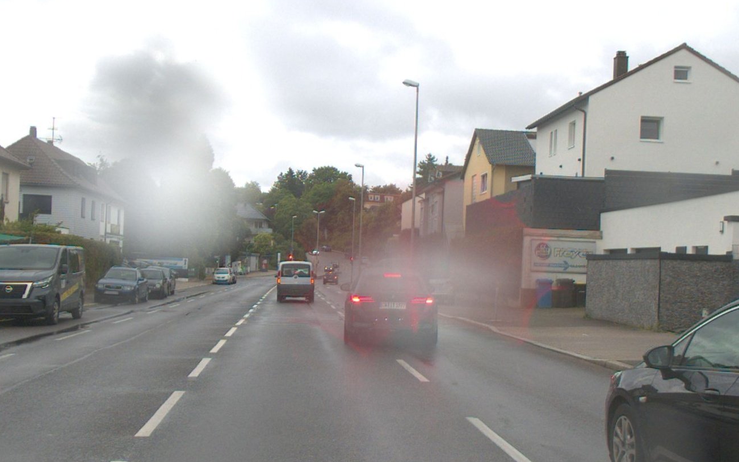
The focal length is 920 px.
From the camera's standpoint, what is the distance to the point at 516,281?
36497 millimetres

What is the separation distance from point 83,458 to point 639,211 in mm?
28121

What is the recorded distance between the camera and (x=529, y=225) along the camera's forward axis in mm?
36692

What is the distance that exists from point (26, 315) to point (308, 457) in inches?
639

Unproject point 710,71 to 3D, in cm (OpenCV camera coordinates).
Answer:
(1612, -715, 4472)

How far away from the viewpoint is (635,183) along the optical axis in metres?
36.6

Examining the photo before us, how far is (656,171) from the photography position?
44420 millimetres

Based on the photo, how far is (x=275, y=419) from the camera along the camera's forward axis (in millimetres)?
9237

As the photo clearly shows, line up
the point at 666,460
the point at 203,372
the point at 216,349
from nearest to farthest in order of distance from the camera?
the point at 666,460 < the point at 203,372 < the point at 216,349

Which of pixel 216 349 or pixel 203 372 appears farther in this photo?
pixel 216 349

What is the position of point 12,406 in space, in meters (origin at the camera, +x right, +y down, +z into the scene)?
(-3.84, 1.79, 9.63)

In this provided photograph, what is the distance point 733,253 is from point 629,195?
45.3 ft

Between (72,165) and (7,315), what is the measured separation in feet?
163

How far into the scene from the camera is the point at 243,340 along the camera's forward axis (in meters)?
19.2

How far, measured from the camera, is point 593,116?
4427cm

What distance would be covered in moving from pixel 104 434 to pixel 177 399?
225 centimetres

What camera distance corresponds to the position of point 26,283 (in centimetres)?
2162

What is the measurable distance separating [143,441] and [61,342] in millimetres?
10503

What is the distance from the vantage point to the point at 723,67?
147 feet

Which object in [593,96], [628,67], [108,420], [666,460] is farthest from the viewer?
[628,67]

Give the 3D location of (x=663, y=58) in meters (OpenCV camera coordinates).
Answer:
(13.90, -7.76, 44.55)

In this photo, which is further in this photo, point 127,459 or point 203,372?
point 203,372

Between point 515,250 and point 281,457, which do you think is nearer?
point 281,457
